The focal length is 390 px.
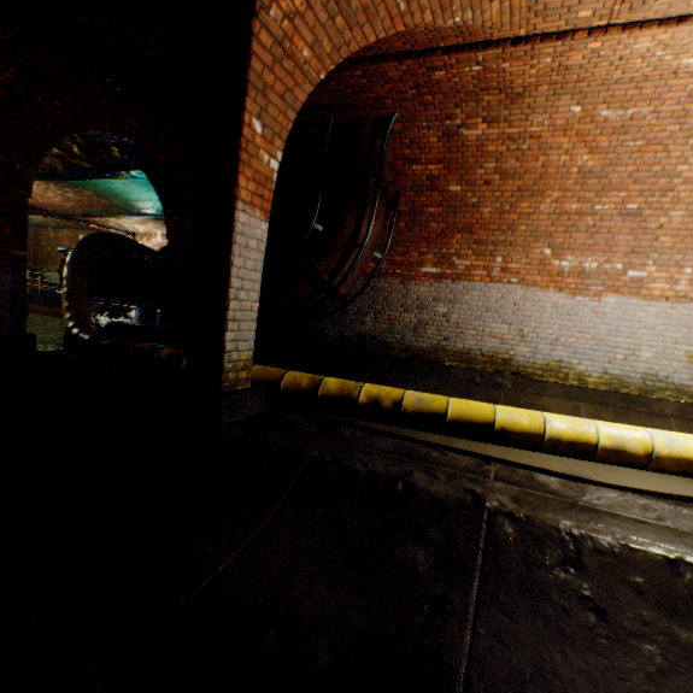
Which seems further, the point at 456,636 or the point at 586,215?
the point at 586,215

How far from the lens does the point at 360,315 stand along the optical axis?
818 centimetres

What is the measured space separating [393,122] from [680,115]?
12.7ft

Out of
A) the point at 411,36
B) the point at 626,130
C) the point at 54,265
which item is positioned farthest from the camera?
the point at 54,265

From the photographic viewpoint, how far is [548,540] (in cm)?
213

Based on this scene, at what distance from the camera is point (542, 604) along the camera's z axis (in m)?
1.85

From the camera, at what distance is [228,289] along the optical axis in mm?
3310

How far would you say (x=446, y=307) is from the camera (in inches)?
294

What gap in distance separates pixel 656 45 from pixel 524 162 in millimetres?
2163

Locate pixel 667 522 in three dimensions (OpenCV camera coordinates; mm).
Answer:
(2036, 1118, 2365)

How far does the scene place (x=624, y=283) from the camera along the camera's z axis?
20.6 ft

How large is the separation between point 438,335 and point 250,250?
4.93 metres

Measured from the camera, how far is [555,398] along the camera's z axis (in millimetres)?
6580

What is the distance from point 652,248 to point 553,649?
6596 mm

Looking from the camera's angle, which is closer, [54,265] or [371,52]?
[371,52]

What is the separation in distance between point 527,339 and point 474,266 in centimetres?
165

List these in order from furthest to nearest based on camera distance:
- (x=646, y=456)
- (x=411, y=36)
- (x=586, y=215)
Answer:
(x=586, y=215) > (x=411, y=36) > (x=646, y=456)

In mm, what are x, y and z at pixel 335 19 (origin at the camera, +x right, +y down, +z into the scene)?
(-85, -2766, 3335)

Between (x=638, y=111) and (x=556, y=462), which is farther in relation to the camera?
(x=638, y=111)

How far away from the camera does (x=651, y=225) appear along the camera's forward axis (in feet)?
19.6

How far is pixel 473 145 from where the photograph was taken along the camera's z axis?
629 cm

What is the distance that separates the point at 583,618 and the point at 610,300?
6.03 meters

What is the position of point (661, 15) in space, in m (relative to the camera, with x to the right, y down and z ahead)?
(3.16, -3.31, 3.84)
